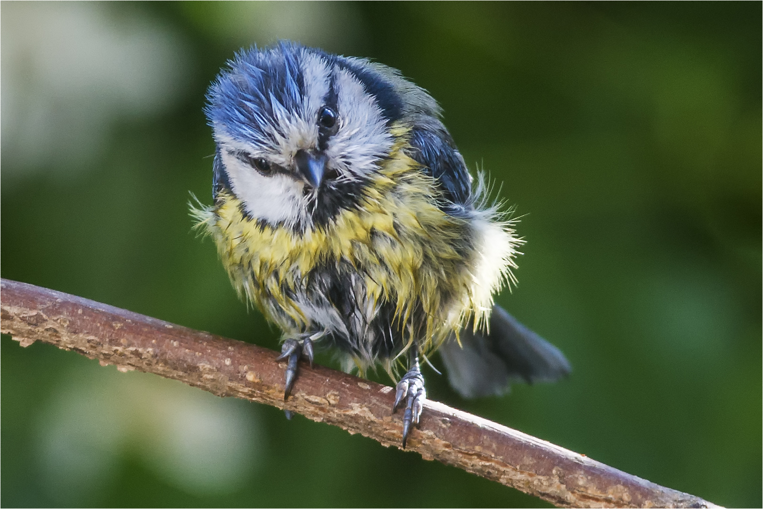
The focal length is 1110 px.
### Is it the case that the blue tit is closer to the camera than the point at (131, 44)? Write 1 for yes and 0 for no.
1

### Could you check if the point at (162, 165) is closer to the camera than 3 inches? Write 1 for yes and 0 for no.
0

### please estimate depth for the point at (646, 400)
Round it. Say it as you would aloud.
seven inches

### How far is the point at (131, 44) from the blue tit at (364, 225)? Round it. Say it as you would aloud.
two inches

